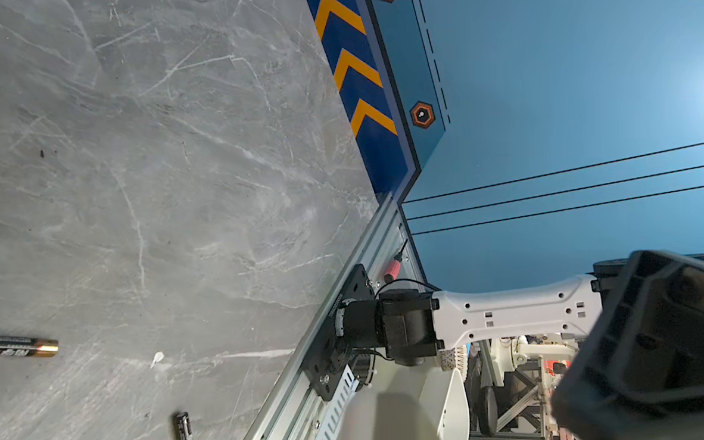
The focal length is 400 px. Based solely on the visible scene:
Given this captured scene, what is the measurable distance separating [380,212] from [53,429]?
552mm

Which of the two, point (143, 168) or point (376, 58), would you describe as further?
point (376, 58)

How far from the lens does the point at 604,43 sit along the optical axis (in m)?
0.566

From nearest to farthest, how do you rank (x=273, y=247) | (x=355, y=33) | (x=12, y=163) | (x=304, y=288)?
(x=12, y=163) → (x=273, y=247) → (x=304, y=288) → (x=355, y=33)

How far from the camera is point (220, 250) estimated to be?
409 mm

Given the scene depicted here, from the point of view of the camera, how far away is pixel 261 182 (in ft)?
1.561

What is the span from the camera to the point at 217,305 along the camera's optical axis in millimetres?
395

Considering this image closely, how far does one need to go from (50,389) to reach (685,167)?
82.3cm

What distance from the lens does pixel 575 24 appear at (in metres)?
0.570

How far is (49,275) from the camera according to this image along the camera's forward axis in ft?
0.934

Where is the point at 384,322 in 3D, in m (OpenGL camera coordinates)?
(0.044, -0.124, -0.508)

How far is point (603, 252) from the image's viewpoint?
2.337 ft

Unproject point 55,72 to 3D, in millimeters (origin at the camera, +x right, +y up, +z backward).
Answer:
(-201, 94, -310)

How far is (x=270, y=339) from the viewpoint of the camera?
1.470ft

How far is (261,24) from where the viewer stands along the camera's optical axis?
52.1 cm

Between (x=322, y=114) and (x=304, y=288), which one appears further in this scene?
(x=322, y=114)

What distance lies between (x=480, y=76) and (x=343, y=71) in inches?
9.45

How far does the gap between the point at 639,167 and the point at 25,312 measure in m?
0.779

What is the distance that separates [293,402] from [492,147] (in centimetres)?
50.9

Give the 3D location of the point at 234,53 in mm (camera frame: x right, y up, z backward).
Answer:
(-126, 171, -473)

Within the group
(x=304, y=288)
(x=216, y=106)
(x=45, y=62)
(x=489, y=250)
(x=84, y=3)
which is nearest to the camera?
(x=45, y=62)

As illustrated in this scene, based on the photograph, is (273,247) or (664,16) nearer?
(273,247)

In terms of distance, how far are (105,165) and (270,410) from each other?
0.268m
